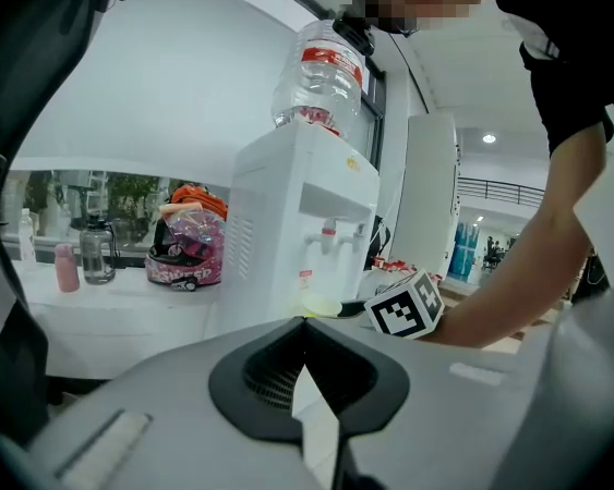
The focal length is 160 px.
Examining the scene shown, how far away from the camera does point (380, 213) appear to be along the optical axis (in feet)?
4.395

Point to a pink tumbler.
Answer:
[68, 267]

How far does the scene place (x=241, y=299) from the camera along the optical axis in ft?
1.030

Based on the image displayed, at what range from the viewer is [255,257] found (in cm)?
27.6

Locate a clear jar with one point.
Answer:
(96,254)

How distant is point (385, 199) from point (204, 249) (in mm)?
1370

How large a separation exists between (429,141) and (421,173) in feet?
0.986

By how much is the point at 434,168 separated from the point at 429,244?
595mm

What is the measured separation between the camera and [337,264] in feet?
1.257

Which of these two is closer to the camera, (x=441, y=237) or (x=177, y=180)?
(x=177, y=180)

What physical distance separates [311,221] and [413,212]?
3.927ft

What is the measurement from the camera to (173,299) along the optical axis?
38.7 cm

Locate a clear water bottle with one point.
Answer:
[322,75]

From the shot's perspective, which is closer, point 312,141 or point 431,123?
point 312,141

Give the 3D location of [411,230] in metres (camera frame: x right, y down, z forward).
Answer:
(0.806, -0.112, 1.148)

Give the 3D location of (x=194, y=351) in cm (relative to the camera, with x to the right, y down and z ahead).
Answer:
(-5.2, 5.0, 6.0)

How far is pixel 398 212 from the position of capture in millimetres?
1227

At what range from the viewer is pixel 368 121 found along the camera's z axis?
1262 mm

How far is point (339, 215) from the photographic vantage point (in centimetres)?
33.3

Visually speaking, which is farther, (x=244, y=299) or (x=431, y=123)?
(x=431, y=123)
